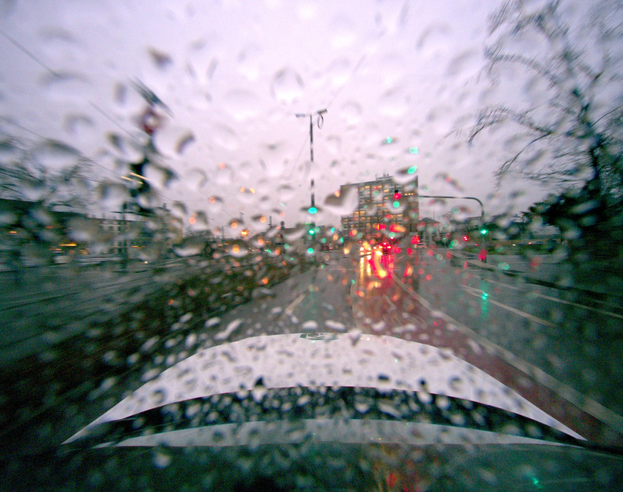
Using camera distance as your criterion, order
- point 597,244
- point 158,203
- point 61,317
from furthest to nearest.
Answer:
1. point 597,244
2. point 158,203
3. point 61,317

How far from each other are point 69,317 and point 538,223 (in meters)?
22.7

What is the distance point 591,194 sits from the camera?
14.2 metres

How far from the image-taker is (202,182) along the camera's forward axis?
17.0 feet

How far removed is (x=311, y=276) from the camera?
11.7m

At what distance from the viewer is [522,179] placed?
17.3m

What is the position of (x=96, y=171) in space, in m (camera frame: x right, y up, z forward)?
(-4.18, 1.38, 4.45)

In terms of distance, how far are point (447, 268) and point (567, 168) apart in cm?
4212

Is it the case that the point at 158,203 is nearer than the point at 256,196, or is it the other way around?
the point at 158,203

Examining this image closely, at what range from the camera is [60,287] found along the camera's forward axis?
9.59 ft

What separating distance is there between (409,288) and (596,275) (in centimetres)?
846

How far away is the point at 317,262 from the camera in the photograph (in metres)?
17.7

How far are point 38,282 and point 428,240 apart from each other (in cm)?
5992

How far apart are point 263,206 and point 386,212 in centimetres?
4912

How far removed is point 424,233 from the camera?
64.9 m

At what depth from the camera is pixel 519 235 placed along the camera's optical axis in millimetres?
71342

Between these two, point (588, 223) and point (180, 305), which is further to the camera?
point (588, 223)

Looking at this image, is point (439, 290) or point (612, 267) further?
point (612, 267)

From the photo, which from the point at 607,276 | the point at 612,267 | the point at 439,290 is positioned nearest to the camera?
the point at 439,290

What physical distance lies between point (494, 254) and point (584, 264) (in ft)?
45.9

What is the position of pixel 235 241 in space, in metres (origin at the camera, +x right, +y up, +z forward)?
(-7.06, 0.28, 20.40)

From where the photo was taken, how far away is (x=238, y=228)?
933 inches

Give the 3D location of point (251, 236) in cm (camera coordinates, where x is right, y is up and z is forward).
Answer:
(-665, 86, 2405)
